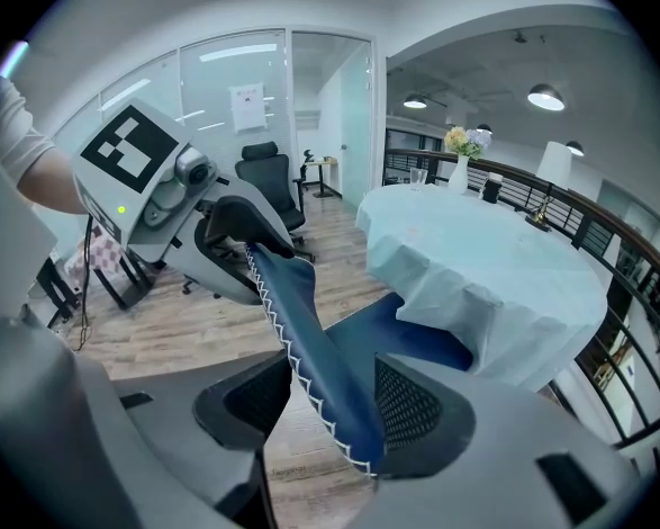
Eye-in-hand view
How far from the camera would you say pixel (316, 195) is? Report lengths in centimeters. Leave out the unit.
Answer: 359
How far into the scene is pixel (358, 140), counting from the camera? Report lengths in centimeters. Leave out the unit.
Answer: 197
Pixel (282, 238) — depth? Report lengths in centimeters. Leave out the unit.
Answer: 18
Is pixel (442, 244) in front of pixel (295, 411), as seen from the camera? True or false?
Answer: True
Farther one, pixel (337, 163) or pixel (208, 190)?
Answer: pixel (337, 163)
